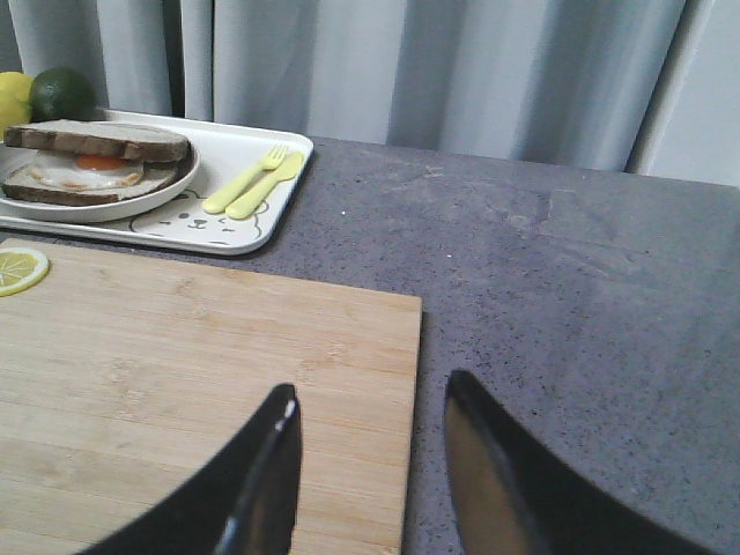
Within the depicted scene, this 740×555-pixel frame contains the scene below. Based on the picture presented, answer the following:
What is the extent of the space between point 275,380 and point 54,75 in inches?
18.77

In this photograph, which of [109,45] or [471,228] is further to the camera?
[109,45]

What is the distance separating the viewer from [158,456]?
29.6cm

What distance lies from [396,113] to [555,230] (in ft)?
0.879

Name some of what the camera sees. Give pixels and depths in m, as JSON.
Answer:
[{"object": "wooden cutting board", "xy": [198, 370], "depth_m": 0.347}]

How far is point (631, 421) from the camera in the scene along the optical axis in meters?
0.364

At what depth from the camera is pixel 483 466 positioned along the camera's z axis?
0.081 metres

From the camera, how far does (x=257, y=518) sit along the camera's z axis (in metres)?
0.073

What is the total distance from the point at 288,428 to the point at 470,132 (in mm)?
678

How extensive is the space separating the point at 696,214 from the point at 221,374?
0.540 meters

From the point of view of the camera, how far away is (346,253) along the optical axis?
500mm

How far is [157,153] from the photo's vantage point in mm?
528

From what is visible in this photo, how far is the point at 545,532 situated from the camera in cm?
6.2

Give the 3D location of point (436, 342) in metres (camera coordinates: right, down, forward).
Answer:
(0.050, 0.056, 0.409)

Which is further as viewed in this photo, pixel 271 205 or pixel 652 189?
pixel 652 189

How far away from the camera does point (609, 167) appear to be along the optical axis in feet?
2.345

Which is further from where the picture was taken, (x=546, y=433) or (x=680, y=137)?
(x=680, y=137)

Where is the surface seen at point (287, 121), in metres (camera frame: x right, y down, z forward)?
(-0.106, -0.191, 0.766)
